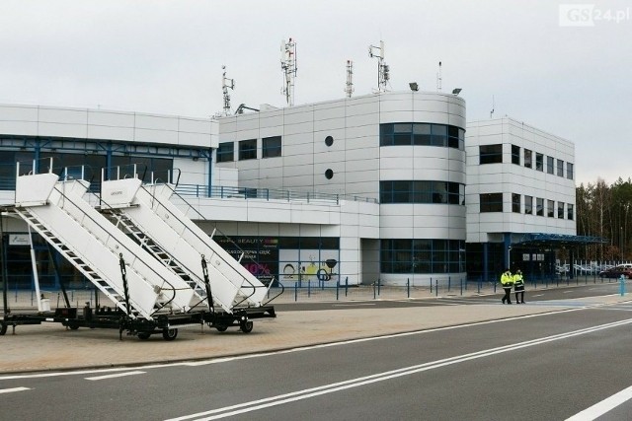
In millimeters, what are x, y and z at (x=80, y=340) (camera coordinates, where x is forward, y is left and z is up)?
(15906, 5325, -2947)

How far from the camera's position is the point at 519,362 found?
12461 mm

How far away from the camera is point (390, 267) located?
4725cm

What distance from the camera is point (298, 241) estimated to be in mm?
43031

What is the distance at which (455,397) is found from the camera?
912 cm

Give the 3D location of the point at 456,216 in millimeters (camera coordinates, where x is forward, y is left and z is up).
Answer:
(48594, -9721, -409)

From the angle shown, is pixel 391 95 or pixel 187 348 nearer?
pixel 187 348

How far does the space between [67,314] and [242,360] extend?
243 inches

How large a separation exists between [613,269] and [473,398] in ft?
209

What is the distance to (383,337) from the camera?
17188 mm

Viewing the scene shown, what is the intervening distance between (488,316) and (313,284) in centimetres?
2080

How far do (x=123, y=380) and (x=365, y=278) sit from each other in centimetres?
3773

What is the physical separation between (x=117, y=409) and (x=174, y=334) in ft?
25.0

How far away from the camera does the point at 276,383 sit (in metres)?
10.4

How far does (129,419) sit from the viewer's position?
7.85 m

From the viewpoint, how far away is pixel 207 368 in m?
12.0

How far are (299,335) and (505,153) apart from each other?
136ft

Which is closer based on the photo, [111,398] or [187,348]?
[111,398]

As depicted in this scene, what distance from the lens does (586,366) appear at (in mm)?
11961

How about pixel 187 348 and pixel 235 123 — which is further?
pixel 235 123

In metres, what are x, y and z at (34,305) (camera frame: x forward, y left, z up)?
(28.03, 11.23, -3.78)

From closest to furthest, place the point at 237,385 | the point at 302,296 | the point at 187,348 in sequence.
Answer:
the point at 237,385, the point at 187,348, the point at 302,296

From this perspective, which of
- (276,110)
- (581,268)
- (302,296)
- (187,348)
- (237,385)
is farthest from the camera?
(581,268)
